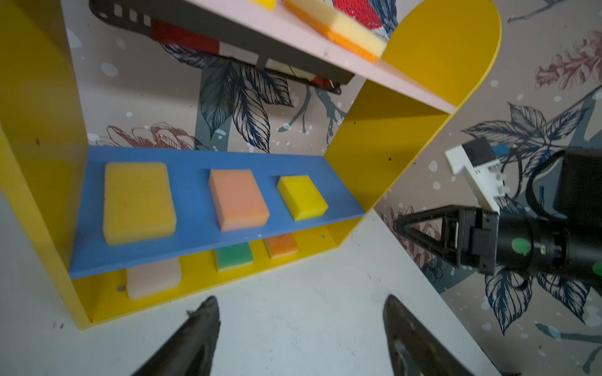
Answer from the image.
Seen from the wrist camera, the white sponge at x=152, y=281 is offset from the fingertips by 226 mm left.
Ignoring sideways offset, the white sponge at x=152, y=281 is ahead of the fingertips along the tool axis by 171 mm.
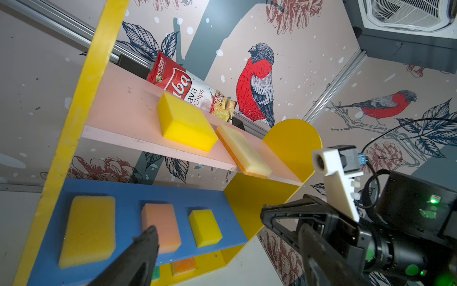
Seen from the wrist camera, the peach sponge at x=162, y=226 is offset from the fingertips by 146 mm left.
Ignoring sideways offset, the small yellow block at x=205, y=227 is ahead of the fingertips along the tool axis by 229 mm.
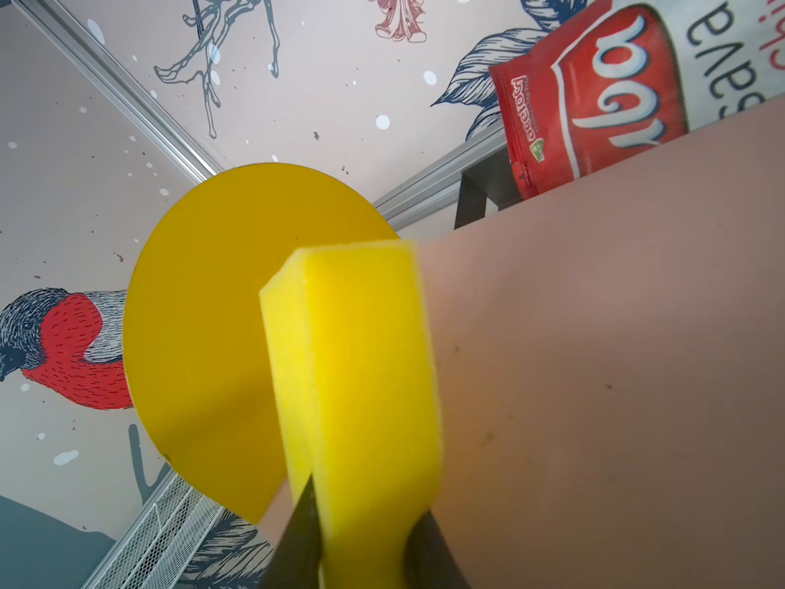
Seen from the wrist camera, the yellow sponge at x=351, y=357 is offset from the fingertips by 1 mm left.
